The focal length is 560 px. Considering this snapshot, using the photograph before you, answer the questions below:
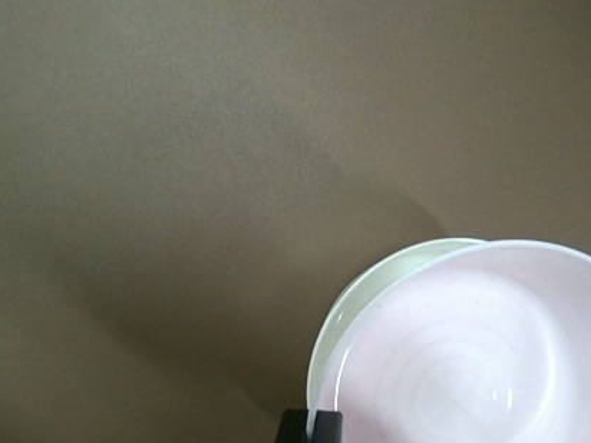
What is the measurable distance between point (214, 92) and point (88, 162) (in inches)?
2.35

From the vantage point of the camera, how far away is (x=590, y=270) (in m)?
0.15

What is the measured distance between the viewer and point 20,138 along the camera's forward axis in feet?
0.77

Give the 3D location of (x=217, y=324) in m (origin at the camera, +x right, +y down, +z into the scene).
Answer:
(-0.034, 0.046, 0.251)

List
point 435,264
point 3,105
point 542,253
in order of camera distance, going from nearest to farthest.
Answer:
1. point 542,253
2. point 435,264
3. point 3,105

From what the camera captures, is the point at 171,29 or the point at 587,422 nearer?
the point at 587,422

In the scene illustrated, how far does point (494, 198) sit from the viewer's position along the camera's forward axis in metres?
0.26

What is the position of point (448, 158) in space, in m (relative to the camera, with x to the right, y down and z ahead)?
(0.072, -0.030, 0.257)

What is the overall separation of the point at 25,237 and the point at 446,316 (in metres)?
0.17

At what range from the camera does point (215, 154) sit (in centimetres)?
24.4

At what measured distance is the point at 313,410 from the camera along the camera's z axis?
0.16 m

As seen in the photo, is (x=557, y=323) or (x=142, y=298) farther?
(x=142, y=298)

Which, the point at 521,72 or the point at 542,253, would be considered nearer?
the point at 542,253

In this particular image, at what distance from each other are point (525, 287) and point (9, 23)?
220 mm

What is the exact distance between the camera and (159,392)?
0.820ft

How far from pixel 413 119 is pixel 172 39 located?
110 mm

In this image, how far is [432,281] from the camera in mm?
185

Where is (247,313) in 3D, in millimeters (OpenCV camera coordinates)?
(-21, 41, 252)

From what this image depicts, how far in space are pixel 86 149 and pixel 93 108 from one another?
0.02 meters

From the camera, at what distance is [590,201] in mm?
268

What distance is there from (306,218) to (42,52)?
0.415ft

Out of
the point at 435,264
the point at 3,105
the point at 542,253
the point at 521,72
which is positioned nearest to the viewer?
the point at 542,253

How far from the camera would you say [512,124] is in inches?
10.21
